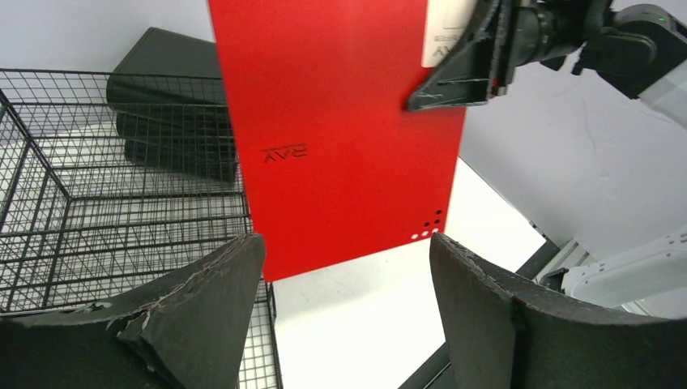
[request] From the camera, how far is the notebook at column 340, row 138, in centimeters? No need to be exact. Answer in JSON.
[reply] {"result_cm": 32}
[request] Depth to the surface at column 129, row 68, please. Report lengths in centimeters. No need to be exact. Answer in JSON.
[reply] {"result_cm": 50}
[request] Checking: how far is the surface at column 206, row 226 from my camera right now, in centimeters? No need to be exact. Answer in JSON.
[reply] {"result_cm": 59}
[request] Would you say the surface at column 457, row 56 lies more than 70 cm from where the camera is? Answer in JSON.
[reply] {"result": false}
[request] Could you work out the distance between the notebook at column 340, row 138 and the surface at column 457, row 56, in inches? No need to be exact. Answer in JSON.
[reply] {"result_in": 5}
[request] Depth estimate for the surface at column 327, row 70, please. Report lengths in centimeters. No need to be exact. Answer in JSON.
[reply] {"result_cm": 28}
